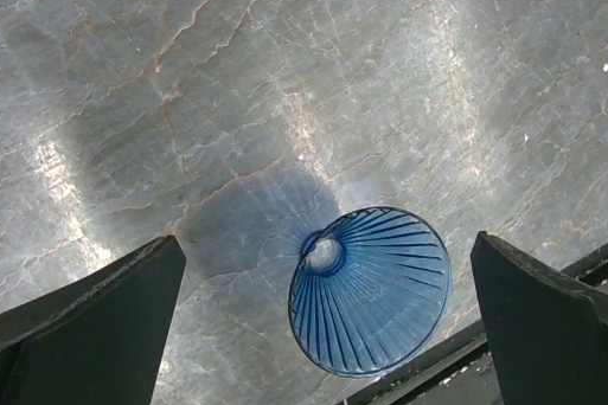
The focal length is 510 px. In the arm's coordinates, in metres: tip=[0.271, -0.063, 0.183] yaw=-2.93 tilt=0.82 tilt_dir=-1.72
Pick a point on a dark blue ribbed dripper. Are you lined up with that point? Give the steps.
Dark blue ribbed dripper: pixel (373, 275)
Going straight down, the gripper lands at: (223, 179)
Gap right in the picture ≈ 0.091 m
Gap up in the picture ≈ -0.063 m
Picture right, in the arm's axes = (cos(yaw), sin(yaw)) = (cos(-2.93), sin(-2.93)) = (-0.978, -0.210)
Picture up, in the arm's axes = (-sin(yaw), cos(yaw)) = (0.210, -0.978)
Move = gap right * picture right + gap up * picture up = 0.091 * (-0.978, -0.210) + (-0.063) * (0.210, -0.978) = (-0.102, 0.043) m
Goal = tip + move = (0.271, -0.063) + (-0.102, 0.043) = (0.169, -0.020) m
Length of the move = sqrt((-0.102)^2 + 0.043^2) = 0.111 m
Lined up (within 0.02 m)? 0.111 >= 0.02, so no
